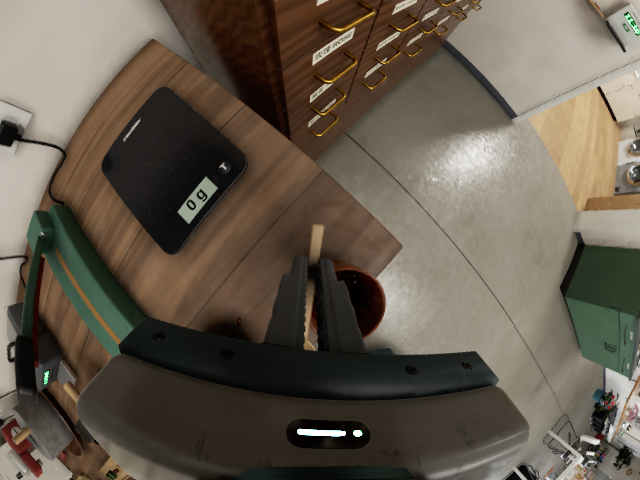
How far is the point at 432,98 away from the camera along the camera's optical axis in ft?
3.854

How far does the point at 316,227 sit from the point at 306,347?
10.9cm

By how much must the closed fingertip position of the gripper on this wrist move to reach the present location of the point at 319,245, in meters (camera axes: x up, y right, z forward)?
(0.021, 0.007, -0.005)

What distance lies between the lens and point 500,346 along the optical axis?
1.283m

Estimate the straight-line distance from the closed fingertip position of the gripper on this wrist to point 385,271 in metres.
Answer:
1.052

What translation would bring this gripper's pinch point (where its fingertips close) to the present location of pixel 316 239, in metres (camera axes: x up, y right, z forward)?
(0.026, 0.004, -0.005)

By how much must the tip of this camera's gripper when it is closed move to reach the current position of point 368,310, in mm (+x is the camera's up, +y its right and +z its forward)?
(-53, 62, 56)

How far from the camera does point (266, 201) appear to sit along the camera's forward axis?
0.306 metres

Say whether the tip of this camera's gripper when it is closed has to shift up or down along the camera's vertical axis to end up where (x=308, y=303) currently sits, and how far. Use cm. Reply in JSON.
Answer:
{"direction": "down", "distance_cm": 2.9}

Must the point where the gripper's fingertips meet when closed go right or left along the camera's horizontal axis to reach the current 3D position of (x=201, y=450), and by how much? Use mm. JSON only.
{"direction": "left", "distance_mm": 17}

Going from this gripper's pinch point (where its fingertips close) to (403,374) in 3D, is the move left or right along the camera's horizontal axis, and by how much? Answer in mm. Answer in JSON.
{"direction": "right", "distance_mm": 34}

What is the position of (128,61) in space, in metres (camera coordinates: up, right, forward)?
(0.345, -0.371, 0.276)

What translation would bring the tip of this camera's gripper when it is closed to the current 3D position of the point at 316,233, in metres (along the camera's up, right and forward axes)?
(0.031, 0.004, -0.006)

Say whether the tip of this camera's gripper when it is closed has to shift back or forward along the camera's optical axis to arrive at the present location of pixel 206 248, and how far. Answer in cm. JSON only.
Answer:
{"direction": "forward", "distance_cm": 9.6}

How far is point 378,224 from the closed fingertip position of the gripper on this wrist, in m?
0.146

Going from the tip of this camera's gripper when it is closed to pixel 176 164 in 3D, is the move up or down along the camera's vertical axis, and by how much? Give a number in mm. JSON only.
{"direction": "up", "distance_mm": 127}

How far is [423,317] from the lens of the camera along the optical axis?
1222mm

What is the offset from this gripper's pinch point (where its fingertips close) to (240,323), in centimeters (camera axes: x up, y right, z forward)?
(-8.7, -10.0, 9.8)
